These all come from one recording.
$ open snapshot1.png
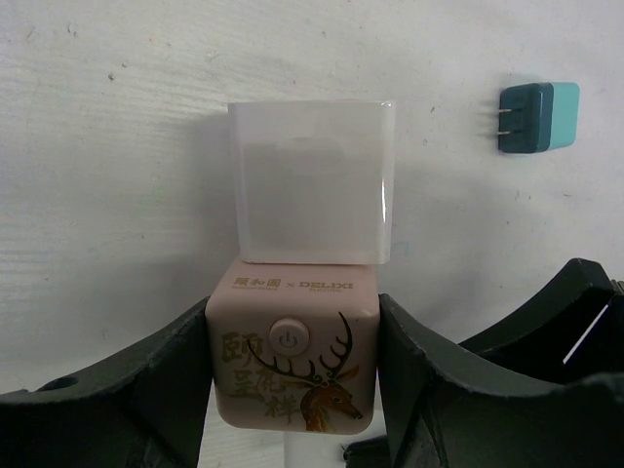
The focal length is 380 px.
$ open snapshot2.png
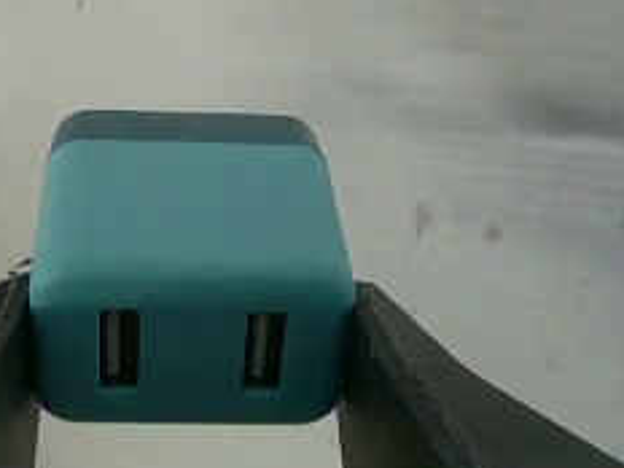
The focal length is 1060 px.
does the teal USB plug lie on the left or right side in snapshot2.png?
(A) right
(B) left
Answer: B
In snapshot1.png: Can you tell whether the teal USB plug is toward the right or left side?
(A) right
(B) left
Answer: A
